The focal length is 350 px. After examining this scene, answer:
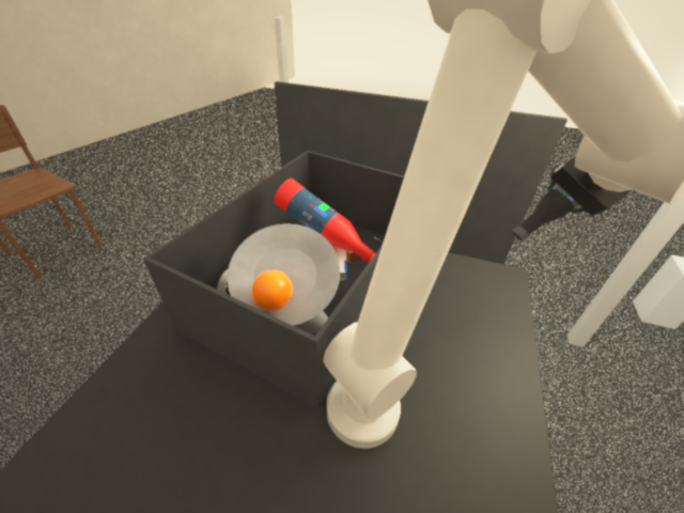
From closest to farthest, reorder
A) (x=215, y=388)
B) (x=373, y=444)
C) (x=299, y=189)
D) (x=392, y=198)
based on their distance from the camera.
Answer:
1. (x=373, y=444)
2. (x=215, y=388)
3. (x=299, y=189)
4. (x=392, y=198)

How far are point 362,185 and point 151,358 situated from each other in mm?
715

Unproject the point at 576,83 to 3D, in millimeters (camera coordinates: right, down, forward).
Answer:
(236, -174, 353)

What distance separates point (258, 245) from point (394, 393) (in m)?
0.416

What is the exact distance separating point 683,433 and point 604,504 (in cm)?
58.2

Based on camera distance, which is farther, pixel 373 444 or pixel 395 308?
pixel 373 444

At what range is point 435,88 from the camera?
14.23 inches

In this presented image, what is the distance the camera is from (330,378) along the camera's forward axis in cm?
70.7

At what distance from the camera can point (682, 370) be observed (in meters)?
1.806

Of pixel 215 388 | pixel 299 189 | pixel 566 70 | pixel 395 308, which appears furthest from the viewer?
pixel 299 189

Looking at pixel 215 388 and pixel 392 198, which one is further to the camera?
pixel 392 198

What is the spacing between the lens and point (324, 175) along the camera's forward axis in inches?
43.85

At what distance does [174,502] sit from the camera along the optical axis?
0.572 m

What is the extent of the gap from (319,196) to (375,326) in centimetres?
74.7

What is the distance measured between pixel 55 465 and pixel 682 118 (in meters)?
1.043

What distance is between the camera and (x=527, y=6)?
0.902 ft

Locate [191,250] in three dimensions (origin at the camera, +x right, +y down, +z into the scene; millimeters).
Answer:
(-338, -13, 790)

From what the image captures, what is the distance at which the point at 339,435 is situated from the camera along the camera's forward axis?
645 mm

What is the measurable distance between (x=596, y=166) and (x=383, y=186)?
613 millimetres

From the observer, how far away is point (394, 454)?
63.8 centimetres

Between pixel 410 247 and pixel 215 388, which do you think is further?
pixel 215 388

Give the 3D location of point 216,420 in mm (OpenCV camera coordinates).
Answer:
(-241, 315, 674)

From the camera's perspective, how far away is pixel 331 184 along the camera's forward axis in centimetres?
111.9
